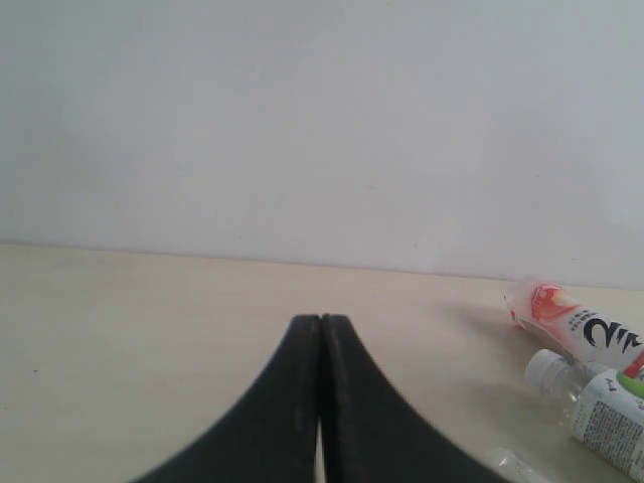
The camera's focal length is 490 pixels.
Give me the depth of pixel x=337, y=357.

9.3 centimeters

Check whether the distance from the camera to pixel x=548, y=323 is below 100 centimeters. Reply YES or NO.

YES

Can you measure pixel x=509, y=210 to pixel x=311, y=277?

29.3 centimeters

